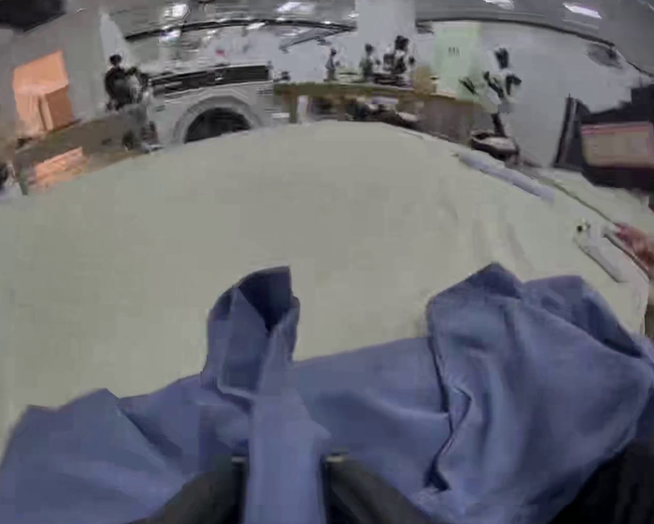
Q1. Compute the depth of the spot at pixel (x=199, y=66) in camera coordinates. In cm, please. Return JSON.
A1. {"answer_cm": 107.1}

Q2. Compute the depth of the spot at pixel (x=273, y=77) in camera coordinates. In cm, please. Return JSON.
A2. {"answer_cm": 128.5}

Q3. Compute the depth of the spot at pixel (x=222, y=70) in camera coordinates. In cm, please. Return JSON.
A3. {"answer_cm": 112.9}

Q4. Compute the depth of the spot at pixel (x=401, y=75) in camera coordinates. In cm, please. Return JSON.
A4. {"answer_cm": 207.0}

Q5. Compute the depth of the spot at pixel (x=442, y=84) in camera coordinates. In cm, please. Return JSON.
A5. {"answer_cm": 425.6}

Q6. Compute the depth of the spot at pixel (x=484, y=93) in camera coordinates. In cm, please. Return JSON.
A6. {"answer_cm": 325.7}

